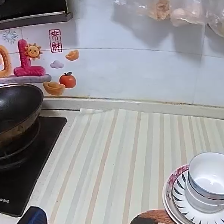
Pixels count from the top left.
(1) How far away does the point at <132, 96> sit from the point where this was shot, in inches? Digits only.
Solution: 31.4
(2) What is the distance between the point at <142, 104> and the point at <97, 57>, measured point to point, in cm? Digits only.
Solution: 22.4
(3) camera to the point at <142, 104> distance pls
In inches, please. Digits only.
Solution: 31.3
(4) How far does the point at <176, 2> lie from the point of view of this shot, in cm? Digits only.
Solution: 52.0
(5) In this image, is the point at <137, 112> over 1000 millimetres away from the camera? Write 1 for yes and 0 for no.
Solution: 0
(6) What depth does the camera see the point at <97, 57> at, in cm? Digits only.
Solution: 73.3
